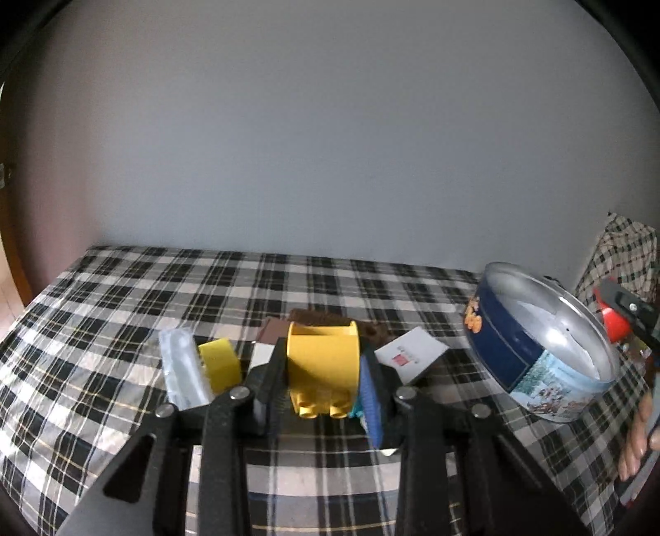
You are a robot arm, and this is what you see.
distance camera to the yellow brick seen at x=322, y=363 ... 11 centimetres
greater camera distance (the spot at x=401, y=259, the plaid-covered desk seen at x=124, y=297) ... the spot at x=401, y=259
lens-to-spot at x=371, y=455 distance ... 14 centimetres
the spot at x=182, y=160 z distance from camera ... 31 centimetres
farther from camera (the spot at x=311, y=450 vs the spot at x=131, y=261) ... the spot at x=131, y=261
